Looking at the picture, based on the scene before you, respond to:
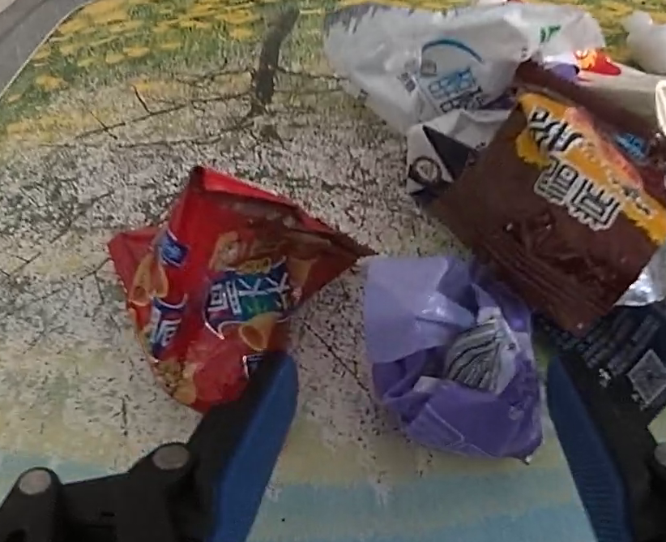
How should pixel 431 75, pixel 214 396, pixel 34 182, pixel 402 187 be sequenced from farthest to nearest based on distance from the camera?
pixel 34 182 > pixel 402 187 > pixel 431 75 > pixel 214 396

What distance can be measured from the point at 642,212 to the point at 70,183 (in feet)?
0.797

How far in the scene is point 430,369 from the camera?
0.117 meters

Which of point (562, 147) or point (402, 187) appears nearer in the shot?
point (562, 147)

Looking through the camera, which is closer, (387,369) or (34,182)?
(387,369)

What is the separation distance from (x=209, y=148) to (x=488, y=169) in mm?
142

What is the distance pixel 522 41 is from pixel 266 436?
15.2 centimetres

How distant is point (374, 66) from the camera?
180mm

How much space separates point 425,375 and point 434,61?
12.3cm

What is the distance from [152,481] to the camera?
72 mm

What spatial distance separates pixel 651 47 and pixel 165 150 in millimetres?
280

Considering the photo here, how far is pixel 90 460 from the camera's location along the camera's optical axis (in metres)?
0.145

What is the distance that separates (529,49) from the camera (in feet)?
0.517

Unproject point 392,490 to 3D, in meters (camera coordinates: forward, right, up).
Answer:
(0.136, 0.015, -0.064)

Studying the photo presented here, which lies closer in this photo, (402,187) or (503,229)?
(503,229)

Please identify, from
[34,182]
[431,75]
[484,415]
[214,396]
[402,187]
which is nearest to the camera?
[484,415]

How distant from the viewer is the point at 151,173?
8.73 inches

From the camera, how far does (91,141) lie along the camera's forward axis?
241 mm

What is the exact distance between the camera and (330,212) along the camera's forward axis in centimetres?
19.9

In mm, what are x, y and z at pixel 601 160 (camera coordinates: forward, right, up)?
(120, 73, 30)

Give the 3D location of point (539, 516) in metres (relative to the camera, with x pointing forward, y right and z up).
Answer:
(0.125, 0.057, -0.074)

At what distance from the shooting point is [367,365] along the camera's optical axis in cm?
16.0

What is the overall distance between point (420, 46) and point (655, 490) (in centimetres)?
16.4
